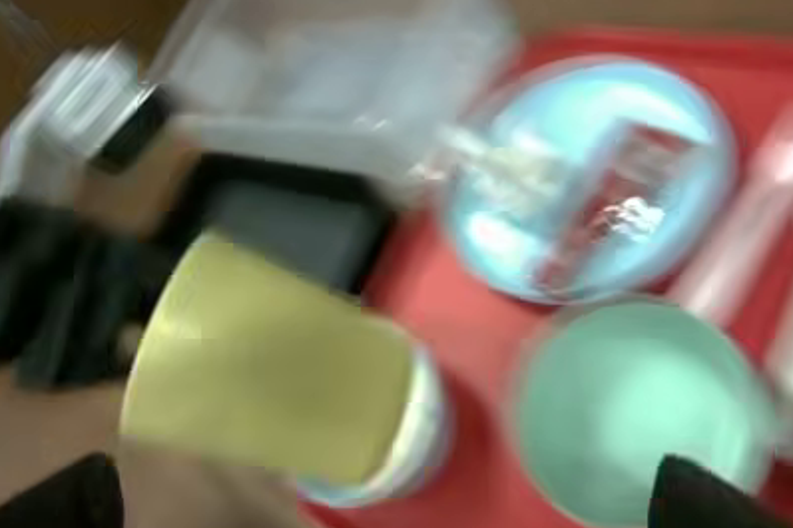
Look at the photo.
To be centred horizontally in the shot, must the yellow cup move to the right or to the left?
right
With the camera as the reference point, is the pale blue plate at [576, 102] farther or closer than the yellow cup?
farther
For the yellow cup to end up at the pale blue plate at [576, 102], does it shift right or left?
right
